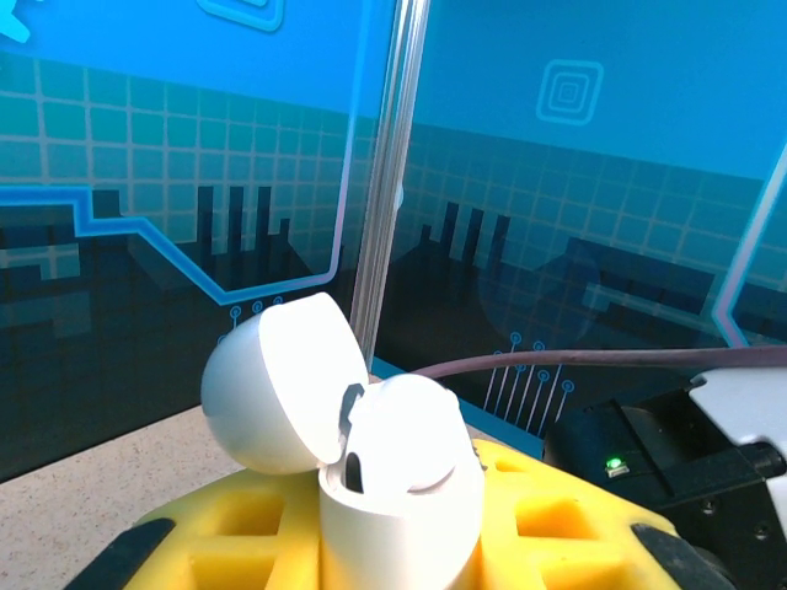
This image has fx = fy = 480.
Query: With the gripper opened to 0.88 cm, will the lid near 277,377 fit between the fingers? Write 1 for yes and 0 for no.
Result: 0
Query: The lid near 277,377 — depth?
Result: ~5.3 cm
